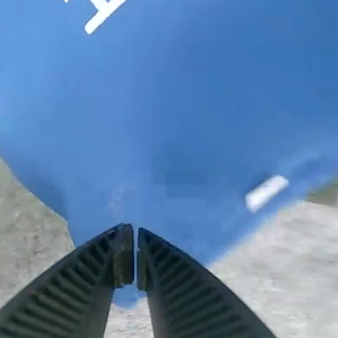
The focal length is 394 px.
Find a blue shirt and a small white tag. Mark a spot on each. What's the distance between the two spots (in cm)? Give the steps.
Blue shirt: at (178, 75), depth ≈ 13.6 cm
Small white tag: at (267, 190), depth ≈ 14.1 cm
Gap in the image plane ≈ 5.1 cm
Depth gap = 14.1 − 13.6 = 0.5 cm
Straight-line distance = √(gap in the image plane² + depth gap²) = √(5.1² + 0.5²) = 5.1 cm
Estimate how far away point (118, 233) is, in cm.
12.9
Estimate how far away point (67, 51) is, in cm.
13.7
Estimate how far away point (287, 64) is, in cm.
13.7
